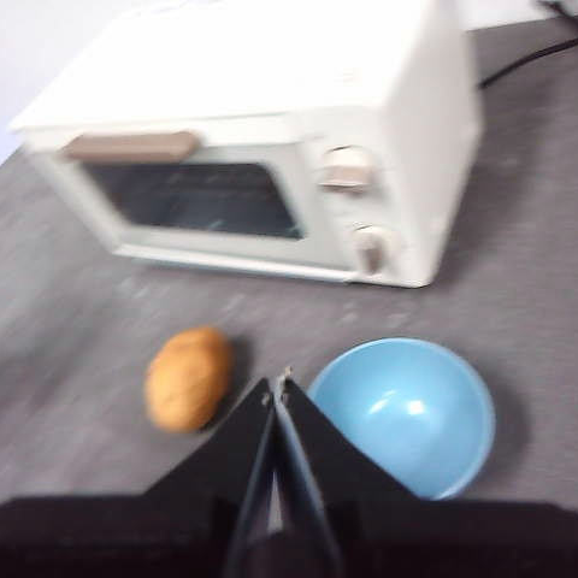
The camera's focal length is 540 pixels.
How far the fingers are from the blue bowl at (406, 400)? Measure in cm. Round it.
29cm.
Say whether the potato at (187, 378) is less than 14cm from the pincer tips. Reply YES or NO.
NO.
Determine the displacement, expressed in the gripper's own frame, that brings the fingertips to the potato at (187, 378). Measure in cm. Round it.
Left by 7cm, down by 16cm and forward by 27cm.
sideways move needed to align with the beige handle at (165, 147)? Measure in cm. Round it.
Left by 8cm.
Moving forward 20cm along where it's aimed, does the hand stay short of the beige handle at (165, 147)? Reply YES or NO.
YES.
